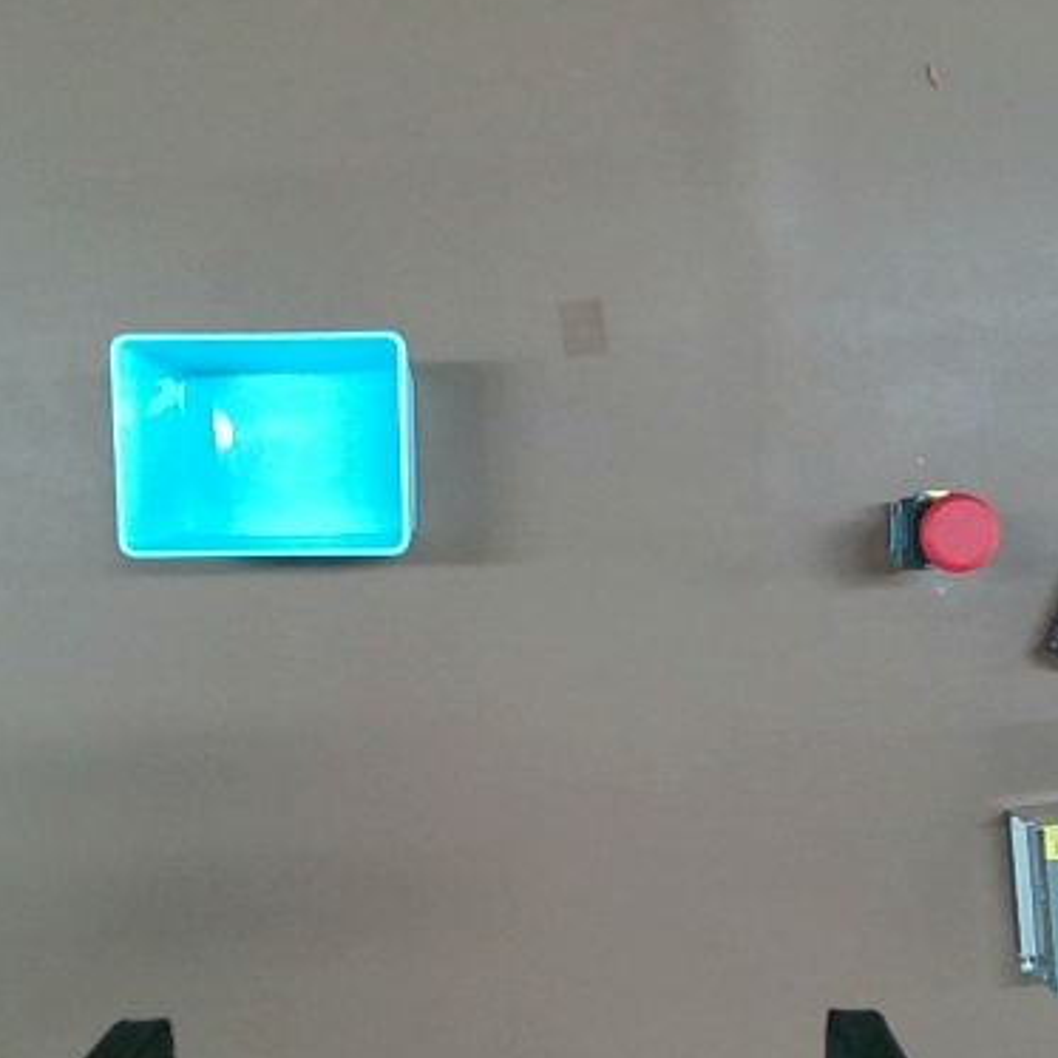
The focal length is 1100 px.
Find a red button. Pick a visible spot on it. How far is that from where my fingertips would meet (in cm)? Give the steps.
Where the fingertips would meet: pixel (507, 1040), depth ≈ 16.4 cm
Red button: pixel (960, 529), depth ≈ 53.0 cm
Forward = object depth - fingertip depth = 53.0 - 16.4 = 36.6 cm
Right of the fingertips ≈ 19.6 cm
Down from the fingertips ≈ -10.9 cm
Distance = √(forward² + right² + down²) = √(36.6² + 19.6² + (-10.9)²) = 42.9 cm
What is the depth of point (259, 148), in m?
0.59
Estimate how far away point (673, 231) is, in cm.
59.1
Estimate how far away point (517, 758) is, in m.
0.62
